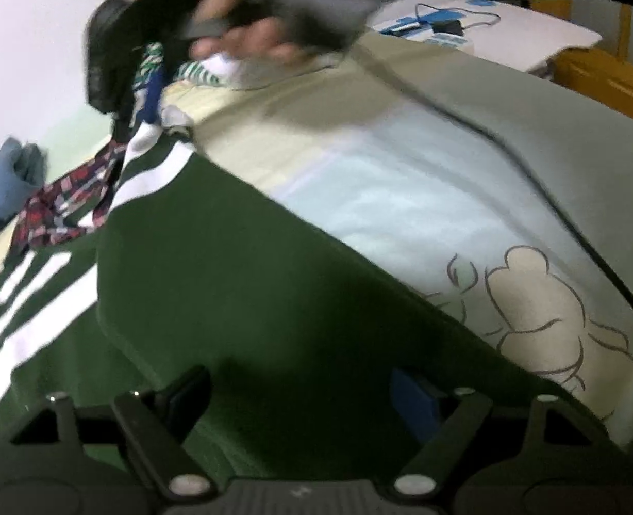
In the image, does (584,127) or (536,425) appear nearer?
(536,425)

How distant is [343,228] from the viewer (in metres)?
0.221

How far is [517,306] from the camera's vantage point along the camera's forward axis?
165 millimetres

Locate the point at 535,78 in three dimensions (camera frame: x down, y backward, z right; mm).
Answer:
(-177, -300, 214)

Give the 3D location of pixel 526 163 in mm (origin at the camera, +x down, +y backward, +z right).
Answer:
(-65, -226, 141)

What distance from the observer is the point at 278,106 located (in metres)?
0.340

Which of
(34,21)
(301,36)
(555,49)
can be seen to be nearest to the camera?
(301,36)

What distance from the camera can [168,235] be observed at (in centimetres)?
21.6

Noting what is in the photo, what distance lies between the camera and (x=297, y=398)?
14.4cm

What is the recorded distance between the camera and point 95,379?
0.177 metres

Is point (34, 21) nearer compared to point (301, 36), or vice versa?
point (301, 36)

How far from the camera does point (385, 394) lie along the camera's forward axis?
0.452 feet

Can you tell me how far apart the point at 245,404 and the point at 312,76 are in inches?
13.20

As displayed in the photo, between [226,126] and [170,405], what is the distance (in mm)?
297

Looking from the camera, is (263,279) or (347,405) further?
(263,279)

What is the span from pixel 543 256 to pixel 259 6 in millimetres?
197

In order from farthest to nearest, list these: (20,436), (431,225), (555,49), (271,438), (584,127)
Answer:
(555,49)
(584,127)
(431,225)
(271,438)
(20,436)

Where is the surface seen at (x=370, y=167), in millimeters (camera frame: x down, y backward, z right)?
(-60, -251, 36)

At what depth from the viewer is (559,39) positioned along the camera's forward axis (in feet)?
2.118

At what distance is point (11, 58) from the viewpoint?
15.60 inches

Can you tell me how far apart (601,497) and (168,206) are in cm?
25.1

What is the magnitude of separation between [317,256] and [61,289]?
190 mm

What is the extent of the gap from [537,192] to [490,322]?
0.101 meters
